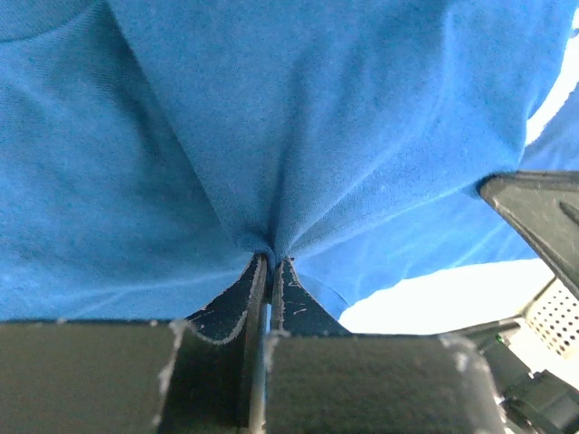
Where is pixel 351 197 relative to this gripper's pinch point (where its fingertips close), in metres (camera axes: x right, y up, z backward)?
(0.034, 0.027, -0.007)

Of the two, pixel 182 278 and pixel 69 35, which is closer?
pixel 69 35

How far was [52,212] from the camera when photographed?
0.124 meters

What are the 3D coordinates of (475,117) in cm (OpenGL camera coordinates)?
(9.4, 5.1, -17.5)

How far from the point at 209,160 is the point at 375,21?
0.085m

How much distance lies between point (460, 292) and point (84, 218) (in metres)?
0.359

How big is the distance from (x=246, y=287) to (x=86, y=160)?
72mm

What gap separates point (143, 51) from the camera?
10.4cm

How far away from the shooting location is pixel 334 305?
0.768 ft

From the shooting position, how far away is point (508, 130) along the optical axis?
18.1 cm

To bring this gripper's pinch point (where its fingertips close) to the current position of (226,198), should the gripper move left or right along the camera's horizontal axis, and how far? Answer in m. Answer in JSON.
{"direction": "left", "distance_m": 0.018}

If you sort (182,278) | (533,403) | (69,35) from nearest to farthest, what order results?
(69,35) → (182,278) → (533,403)

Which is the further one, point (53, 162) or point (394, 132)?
point (394, 132)

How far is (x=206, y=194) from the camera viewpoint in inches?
5.88

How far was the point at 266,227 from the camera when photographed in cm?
14.5

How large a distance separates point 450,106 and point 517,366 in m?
0.452

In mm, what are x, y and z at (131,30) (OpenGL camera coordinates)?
(-45, 54, -100)

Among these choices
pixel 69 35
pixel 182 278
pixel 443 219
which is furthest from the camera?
pixel 443 219

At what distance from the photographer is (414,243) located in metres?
0.261

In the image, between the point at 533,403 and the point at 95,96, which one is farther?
the point at 533,403

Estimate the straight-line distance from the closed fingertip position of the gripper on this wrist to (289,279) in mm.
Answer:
39

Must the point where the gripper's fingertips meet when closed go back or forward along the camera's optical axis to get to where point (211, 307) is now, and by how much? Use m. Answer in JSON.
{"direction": "back", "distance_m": 0.061}

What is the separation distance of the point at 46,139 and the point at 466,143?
17.5 cm

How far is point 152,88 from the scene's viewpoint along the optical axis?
11.2 cm

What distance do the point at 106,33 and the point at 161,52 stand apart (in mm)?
15

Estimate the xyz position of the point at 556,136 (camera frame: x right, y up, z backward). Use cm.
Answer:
(20.5, 6.3, -26.7)

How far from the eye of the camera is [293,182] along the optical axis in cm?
14.2
